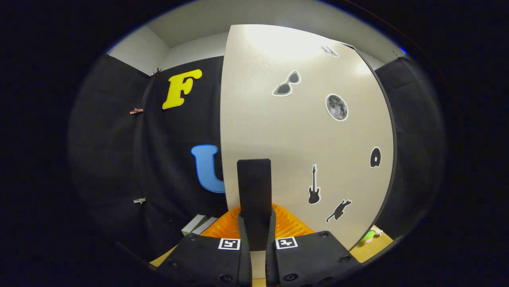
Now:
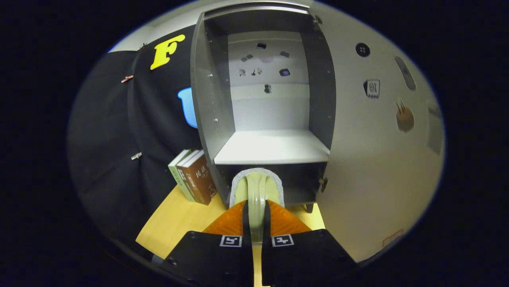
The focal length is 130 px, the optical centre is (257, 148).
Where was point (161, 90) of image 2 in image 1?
[172, 139]
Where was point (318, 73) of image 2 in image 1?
hidden
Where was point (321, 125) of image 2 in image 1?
hidden
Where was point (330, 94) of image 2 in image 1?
hidden
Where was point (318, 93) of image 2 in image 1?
hidden
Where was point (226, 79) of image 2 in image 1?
hidden
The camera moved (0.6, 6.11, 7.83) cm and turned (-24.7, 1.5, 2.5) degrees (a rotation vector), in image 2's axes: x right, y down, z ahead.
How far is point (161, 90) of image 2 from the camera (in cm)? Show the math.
Match in image 1: (172, 139)
Lens distortion: too large to triangulate
Estimated depth ≈ 53.3 cm
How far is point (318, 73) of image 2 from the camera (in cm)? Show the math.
Match in image 1: hidden, so can't triangulate
Estimated depth ≈ 34.4 cm
